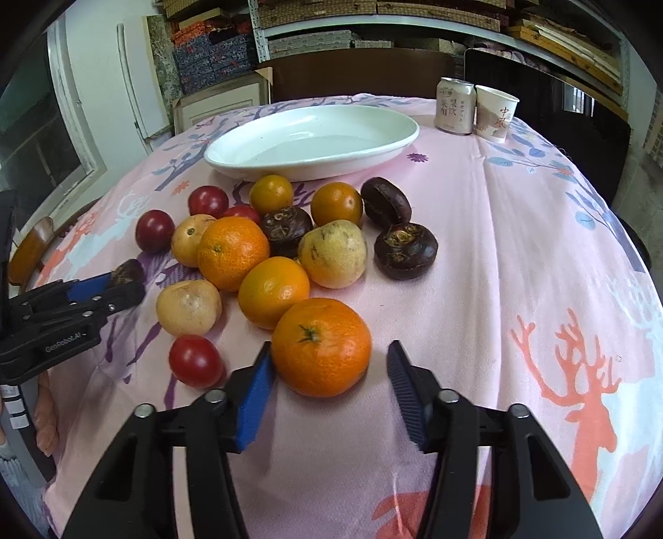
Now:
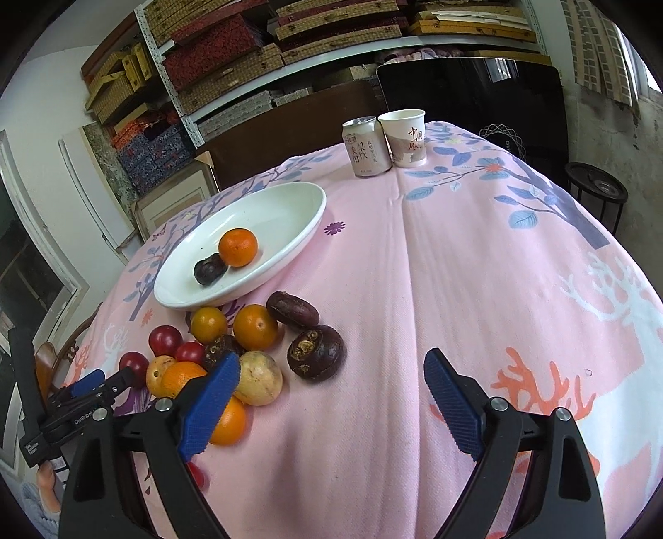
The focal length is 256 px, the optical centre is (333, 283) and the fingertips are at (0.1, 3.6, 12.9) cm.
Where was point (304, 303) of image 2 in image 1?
[403, 197]
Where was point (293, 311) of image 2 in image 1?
[396, 199]
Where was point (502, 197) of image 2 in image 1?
[571, 195]
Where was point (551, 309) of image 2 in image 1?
[599, 296]
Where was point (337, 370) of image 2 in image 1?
[425, 273]
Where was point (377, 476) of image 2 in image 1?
[462, 392]
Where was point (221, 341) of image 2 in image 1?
[292, 210]
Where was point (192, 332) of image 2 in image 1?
[250, 198]
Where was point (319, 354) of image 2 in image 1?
[415, 249]
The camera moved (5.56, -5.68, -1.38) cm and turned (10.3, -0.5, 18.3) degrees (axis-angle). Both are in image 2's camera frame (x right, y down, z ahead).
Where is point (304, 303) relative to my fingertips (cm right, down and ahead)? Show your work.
In image 1: (403, 197)
Lens distortion: small
Without the rotation = (403, 197) rotated by (-10.3, 0.5, -18.3) degrees = (380, 228)
Parallax in x = 380 - 304 = 76 px
Pixels from centre = 380 - 333 = 47 px
Depth = (focal length * move right - pixels from centre * move ahead) / parallax = (256 * 5.56 - 47 * (-1.38)) / 76 = (1423.36 - (-64.86)) / 76 = 1488.22 / 76 = 19.6 cm
Right of the camera = (x - centre x) * depth / focal length = (304 - 333) * 19.6 / 256 = -2.2 cm
Down from the camera = (y - centre y) * depth / focal length = (303 - 283) * 19.6 / 256 = 1.5 cm
From the fingertips = (right, down, depth) - fingertips = (-2.2, 1.5, 19.6) - (0.1, 3.6, 12.9) = (-2.3, -2.1, 6.7) cm
Would closing now pinch that exact spot? no
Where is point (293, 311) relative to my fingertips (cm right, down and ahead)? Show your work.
In image 1: (396, 199)
Lens distortion: small
Without the rotation = (396, 199) rotated by (-10.3, 0.5, -18.3) degrees = (374, 232)
Parallax in x = 374 - 293 = 81 px
Pixels from centre = 374 - 333 = 41 px
Depth = (focal length * move right - pixels from centre * move ahead) / parallax = (256 * 5.56 - 41 * (-1.38)) / 81 = (1423.36 - (-56.58)) / 81 = 1479.94 / 81 = 18.3 cm
Right of the camera = (x - centre x) * depth / focal length = (293 - 333) * 18.3 / 256 = -2.9 cm
Down from the camera = (y - centre y) * depth / focal length = (311 - 283) * 18.3 / 256 = 2.0 cm
From the fingertips = (right, down, depth) - fingertips = (-2.9, 2.0, 18.3) - (0.1, 3.6, 12.9) = (-3.0, -1.6, 5.4) cm
Would closing now pinch that exact spot? no
